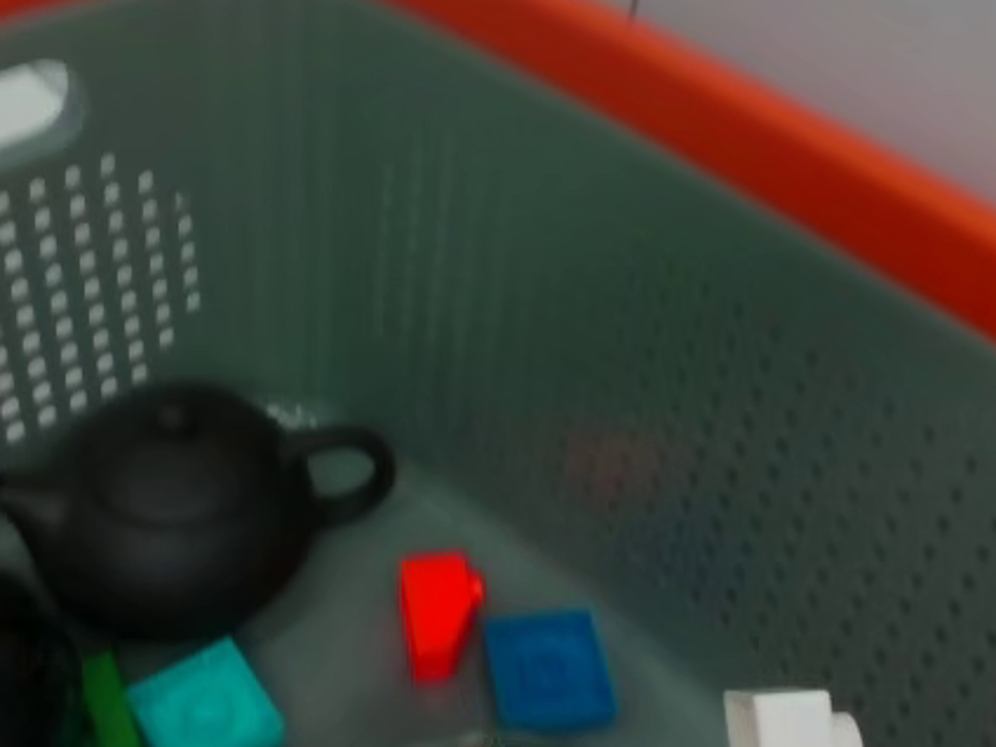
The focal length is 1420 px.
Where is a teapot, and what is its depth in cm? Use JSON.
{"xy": [172, 515], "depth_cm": 38.5}
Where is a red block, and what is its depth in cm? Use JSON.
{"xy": [440, 586], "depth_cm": 41.0}
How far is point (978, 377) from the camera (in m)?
0.292
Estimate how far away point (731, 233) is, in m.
0.323
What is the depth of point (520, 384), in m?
0.404
